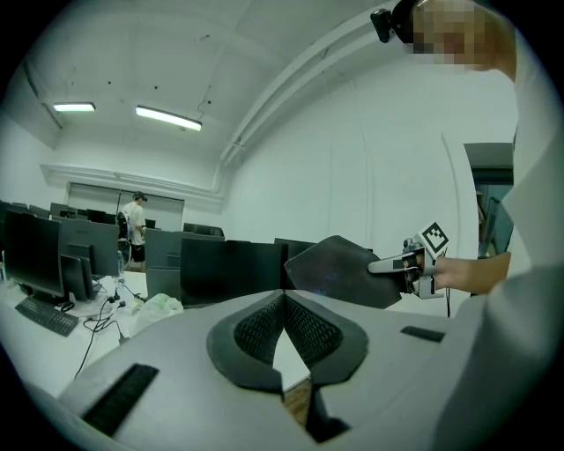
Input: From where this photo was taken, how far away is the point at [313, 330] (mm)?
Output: Approx. 68 millimetres.
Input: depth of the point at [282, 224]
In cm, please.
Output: Approx. 140.1 centimetres.
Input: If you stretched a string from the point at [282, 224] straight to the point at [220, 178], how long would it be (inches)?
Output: Approx. 98.7 inches.
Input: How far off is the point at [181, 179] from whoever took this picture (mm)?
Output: Approx. 2469 millimetres.
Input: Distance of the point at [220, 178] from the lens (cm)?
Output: Approx. 301.1 centimetres.
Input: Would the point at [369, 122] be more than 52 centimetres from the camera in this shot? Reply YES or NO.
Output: YES.
